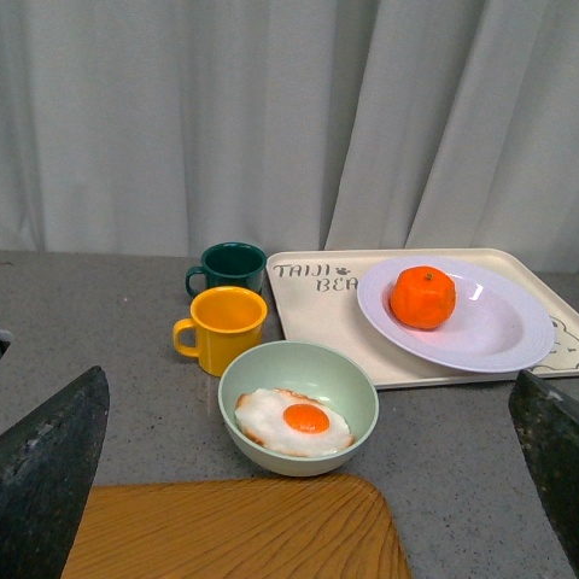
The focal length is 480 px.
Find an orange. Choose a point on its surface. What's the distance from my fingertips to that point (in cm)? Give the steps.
Where the fingertips would meet: pixel (309, 384), depth ≈ 10.2 cm
Orange: pixel (421, 298), depth ≈ 54.2 cm
Ahead = object depth - fingertip depth = 54.2 - 10.2 = 44.0 cm
Right of the fingertips ≈ 17.1 cm
Down from the fingertips ≈ -1.6 cm
Total distance = sqrt(ahead^2 + right^2 + down^2) = sqrt(44.0^2 + 17.1^2 + (-1.6)^2) = 47.2 cm
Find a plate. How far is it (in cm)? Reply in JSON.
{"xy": [503, 339], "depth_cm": 56.6}
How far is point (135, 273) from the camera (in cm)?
66.1
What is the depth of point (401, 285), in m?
0.56
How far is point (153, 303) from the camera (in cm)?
60.4
